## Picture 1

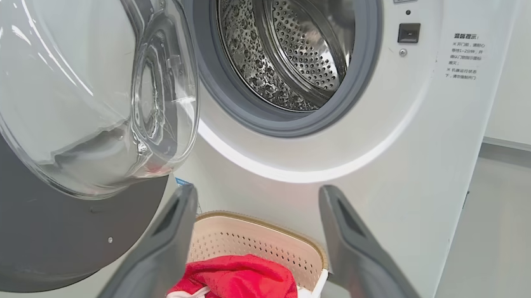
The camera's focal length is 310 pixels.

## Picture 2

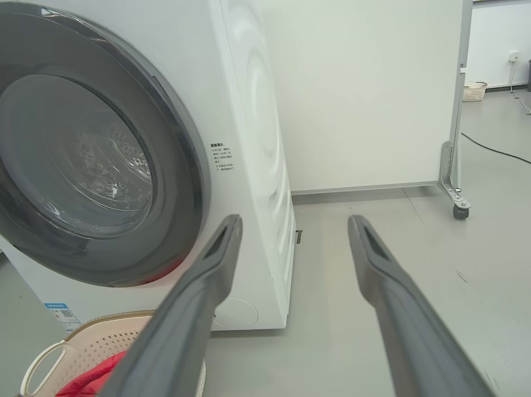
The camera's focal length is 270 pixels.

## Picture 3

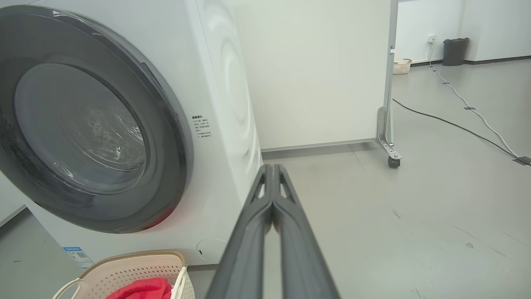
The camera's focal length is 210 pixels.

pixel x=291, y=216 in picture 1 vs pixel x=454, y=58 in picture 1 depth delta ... 22.6 centimetres
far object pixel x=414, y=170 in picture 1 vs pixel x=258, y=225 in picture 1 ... pixel x=258, y=225 in picture 1
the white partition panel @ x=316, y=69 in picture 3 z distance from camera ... 89.0 centimetres
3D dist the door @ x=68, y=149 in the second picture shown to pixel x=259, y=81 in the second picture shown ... 37.0 centimetres
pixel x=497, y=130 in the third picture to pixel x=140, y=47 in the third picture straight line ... 154.9 centimetres
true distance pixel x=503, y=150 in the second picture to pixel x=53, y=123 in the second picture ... 176.9 centimetres
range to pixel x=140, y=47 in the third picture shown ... 34.3 centimetres
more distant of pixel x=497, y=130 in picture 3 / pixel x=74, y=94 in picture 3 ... pixel x=497, y=130 in picture 3
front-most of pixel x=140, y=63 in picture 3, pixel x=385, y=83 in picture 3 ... pixel x=140, y=63 in picture 3
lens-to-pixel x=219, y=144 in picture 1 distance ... 60.1 centimetres
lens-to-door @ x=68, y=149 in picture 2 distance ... 49.9 centimetres
